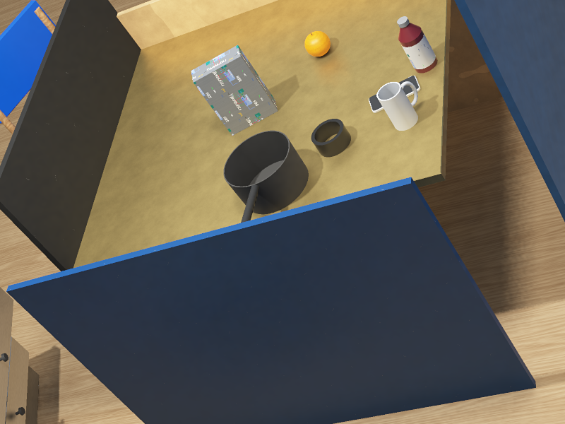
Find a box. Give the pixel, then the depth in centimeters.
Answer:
(234,90), 322.8 centimeters

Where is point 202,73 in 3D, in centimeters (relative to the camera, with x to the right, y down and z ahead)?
(-22.5, -38.8, 319.4)

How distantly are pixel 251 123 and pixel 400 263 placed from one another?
77.9 cm

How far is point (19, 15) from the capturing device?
4.138 m

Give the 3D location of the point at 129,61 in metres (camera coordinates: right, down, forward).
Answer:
(-0.517, -0.510, 3.840)

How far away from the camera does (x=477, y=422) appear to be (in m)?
3.082

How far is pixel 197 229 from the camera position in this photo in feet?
10.224

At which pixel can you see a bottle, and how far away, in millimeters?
(416, 46), 3022 millimeters

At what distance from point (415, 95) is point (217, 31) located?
1.017m

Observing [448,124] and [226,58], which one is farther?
[448,124]

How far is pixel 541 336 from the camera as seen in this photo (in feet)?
10.380

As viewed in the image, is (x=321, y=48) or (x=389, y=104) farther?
(x=321, y=48)

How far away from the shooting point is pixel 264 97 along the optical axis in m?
3.258

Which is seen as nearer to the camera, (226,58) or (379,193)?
(379,193)

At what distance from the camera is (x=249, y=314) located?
9.747 feet

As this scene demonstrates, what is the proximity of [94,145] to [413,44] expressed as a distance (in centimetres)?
108.9

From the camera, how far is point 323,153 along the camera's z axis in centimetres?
304.5

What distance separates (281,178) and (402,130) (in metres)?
0.341

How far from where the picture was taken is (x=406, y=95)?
9.631 feet
